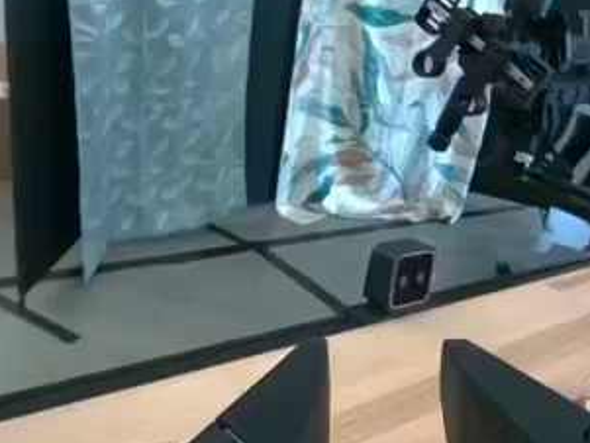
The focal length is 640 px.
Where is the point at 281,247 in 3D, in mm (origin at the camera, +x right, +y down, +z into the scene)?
(-48, 103, 2436)

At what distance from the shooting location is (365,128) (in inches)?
90.94

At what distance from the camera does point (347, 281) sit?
7.333 feet

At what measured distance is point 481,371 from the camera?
0.090m

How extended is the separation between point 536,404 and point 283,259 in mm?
2291

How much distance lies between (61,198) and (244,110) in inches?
27.23

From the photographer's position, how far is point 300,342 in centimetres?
43.6

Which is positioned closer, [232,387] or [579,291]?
[232,387]

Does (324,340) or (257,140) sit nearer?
(324,340)

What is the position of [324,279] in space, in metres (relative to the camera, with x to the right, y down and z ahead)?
(0.106, 0.204, 2.231)

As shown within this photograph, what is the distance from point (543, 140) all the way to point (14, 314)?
1438mm

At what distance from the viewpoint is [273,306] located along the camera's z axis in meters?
1.969

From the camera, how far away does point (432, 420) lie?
1.218ft

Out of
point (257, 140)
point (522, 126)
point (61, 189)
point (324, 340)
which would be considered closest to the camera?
point (324, 340)

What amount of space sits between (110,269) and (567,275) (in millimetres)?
1671

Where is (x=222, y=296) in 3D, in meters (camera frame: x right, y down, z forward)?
(-0.219, 0.234, 1.980)

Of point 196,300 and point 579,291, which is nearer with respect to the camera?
point 579,291

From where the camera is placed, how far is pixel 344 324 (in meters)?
0.464

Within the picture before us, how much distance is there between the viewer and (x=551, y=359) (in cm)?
45.5

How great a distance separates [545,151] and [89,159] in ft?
3.805

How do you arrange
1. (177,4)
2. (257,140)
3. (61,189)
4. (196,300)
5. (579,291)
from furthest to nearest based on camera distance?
(257,140) → (196,300) → (177,4) → (61,189) → (579,291)

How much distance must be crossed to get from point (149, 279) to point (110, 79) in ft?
2.137

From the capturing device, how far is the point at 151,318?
1.811 m
